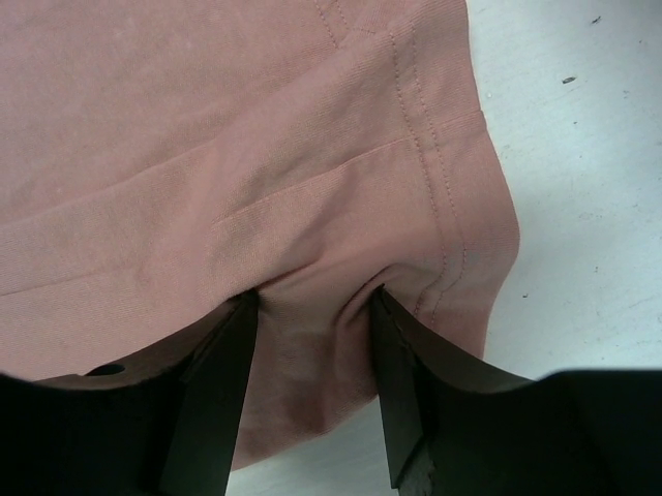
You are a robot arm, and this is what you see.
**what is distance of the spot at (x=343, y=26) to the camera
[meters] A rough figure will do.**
Roughly 0.14 meters from the viewpoint.

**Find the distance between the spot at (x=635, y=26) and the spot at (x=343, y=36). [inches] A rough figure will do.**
Estimated: 4 inches.

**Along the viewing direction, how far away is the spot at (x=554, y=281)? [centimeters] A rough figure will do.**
Estimated at 15 centimeters.

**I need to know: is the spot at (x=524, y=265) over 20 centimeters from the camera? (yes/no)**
no

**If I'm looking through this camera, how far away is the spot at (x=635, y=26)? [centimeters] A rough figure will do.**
Somewhere near 14 centimeters.

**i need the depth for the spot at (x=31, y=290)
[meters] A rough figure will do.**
0.15 meters from the camera.

